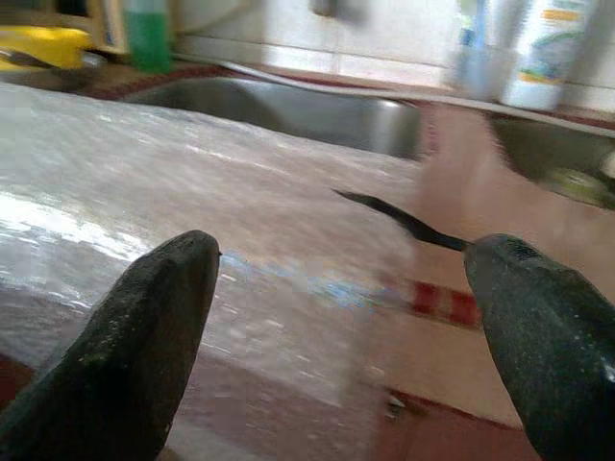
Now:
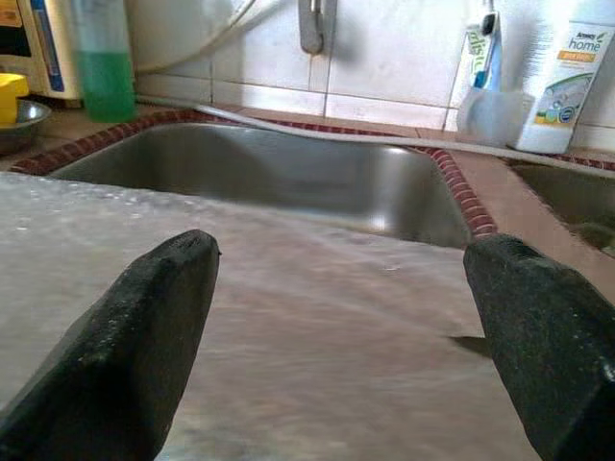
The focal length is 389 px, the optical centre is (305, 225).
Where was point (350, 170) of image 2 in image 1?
[351, 121]
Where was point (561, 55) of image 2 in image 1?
[545, 14]
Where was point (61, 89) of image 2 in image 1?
[113, 45]
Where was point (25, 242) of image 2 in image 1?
[77, 131]
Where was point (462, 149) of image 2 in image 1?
[451, 102]
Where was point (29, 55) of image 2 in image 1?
[89, 16]
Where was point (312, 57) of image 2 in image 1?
[325, 19]
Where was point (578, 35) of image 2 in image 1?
out of view
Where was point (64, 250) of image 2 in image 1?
[101, 136]
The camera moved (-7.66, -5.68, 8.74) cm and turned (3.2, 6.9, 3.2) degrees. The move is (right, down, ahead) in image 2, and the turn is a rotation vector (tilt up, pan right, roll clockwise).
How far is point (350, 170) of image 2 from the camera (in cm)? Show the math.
In image 1: (351, 121)
Lens distortion: small
Corrected for the turn = (351, 121) rotated by (-3.2, -6.9, -3.2) degrees = (299, 143)
Disparity in x = 299 - 350 = -51 px
Pixels from centre = 299 - 305 = -6 px
Depth = (focal length · move right - pixels from centre · move ahead) / disparity = (389 · (-7.66) - (-6) · 8.74) / (-51) = (-2979.74 - (-52.44)) / (-51) = -2927.3 / (-51) = 57.4 cm
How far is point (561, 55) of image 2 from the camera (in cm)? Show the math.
In image 1: (545, 14)
Lens distortion: small
Corrected for the turn = (545, 14) rotated by (-3.2, -6.9, -3.2) degrees = (469, 42)
Disparity in x = 469 - 561 = -92 px
Pixels from centre = 469 - 305 = 164 px
Depth = (focal length · move right - pixels from centre · move ahead) / disparity = (389 · (-7.66) - 164 · 8.74) / (-92) = (-2979.74 - 1433.36) / (-92) = -4413.1 / (-92) = 48.0 cm
